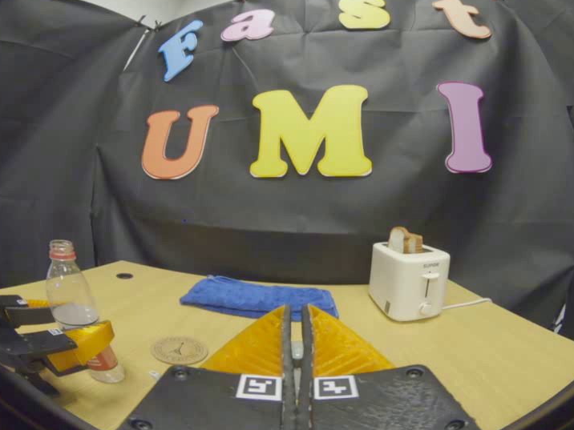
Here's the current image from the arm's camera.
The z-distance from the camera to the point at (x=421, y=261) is 399 mm.
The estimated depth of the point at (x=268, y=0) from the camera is 704 mm.
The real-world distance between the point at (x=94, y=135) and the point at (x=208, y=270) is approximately 730 mm.
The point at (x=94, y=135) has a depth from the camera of 745 mm.
